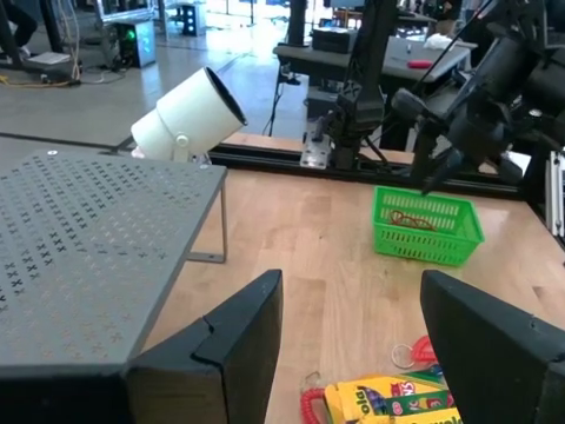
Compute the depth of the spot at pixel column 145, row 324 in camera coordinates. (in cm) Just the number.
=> 24.9
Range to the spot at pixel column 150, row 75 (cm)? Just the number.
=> 437.6
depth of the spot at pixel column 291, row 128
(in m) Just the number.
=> 3.040
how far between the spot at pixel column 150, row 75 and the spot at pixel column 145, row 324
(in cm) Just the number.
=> 462.5
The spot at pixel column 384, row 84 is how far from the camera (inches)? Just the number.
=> 37.3
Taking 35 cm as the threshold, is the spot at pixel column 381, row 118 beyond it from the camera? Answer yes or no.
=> yes
